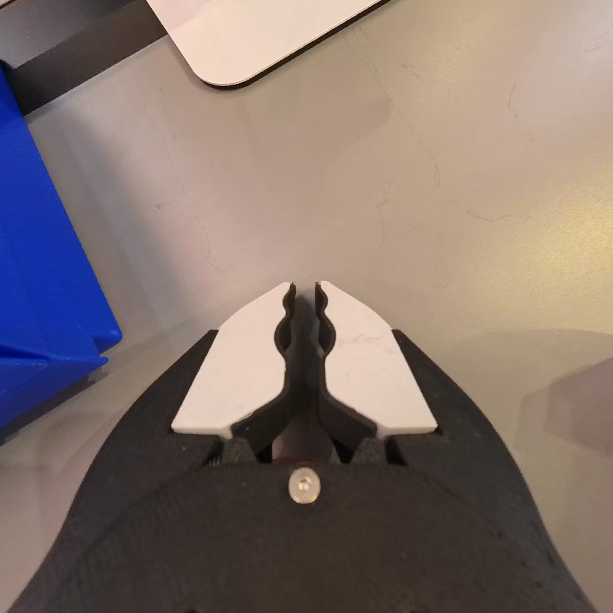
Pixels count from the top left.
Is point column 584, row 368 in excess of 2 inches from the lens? yes
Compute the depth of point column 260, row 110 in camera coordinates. The depth is 6.8 inches.
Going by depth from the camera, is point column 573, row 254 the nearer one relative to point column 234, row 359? no
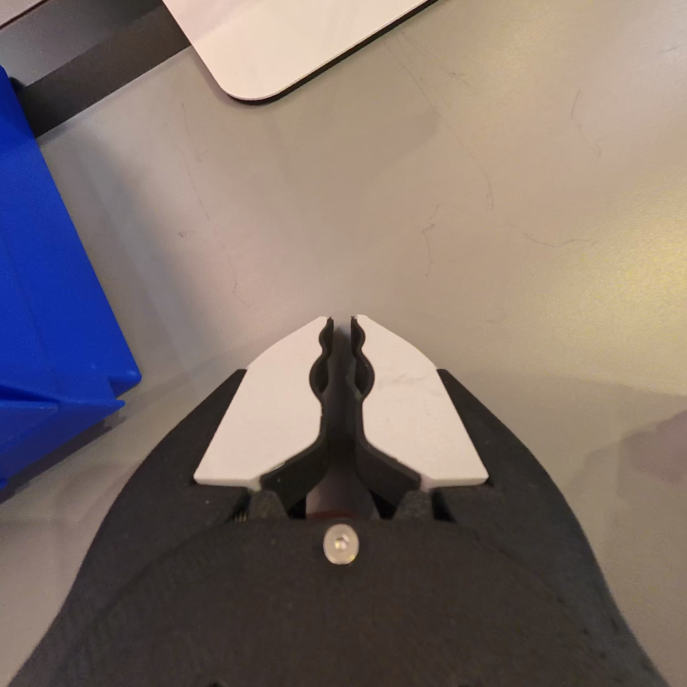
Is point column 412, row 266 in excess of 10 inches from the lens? no
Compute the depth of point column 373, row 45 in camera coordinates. The depth is 7.0 inches.
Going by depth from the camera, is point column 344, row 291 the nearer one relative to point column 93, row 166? yes
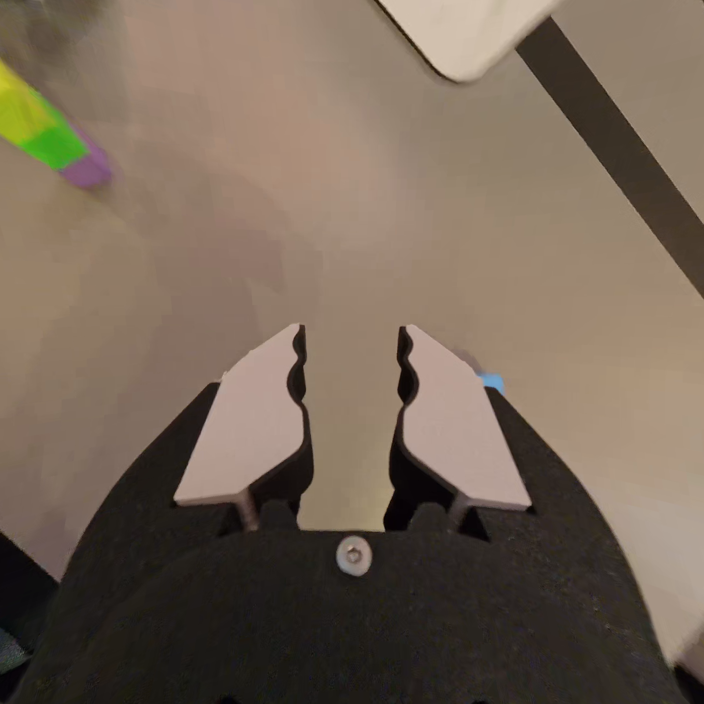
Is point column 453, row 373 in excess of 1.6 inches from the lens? yes
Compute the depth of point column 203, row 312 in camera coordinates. The depth is 9.3 inches.
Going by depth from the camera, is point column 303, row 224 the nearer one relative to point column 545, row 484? no
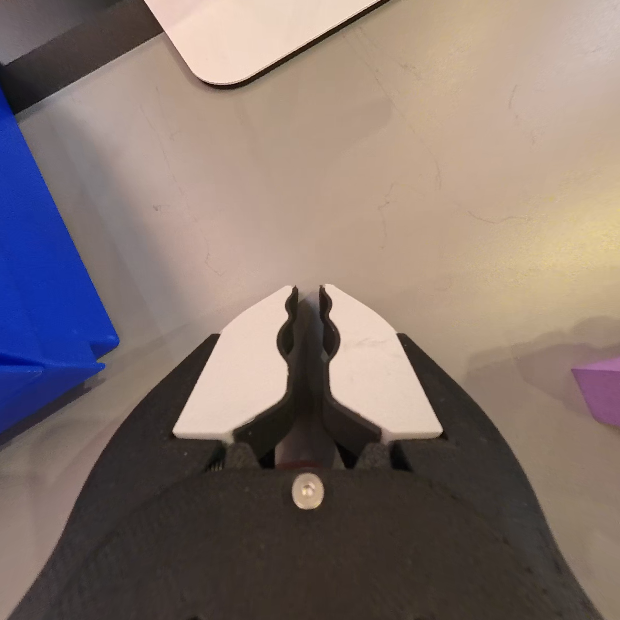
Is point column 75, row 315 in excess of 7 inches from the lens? no
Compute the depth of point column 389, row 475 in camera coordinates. The depth is 2.0 inches.
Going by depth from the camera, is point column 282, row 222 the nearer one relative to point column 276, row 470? no
